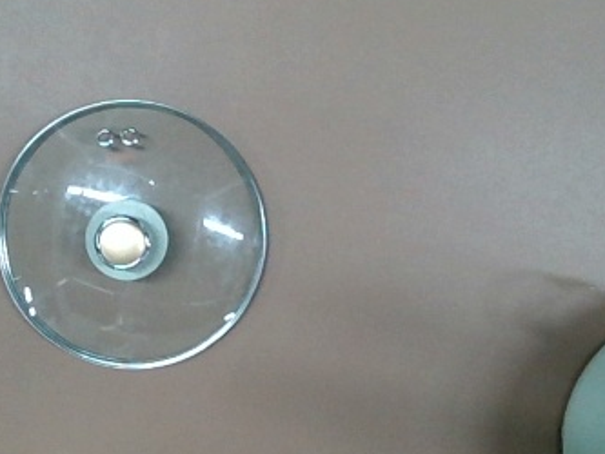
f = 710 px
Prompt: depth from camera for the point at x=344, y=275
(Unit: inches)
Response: 25.6 in

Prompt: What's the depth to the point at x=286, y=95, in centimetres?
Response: 63.1 cm

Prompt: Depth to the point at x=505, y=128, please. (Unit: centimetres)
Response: 65.9 cm

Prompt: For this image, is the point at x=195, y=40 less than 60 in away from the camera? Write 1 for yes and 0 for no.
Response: 1

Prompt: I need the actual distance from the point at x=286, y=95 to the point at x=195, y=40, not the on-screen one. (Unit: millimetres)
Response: 92 mm

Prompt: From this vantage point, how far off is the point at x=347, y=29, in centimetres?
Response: 63.4 cm

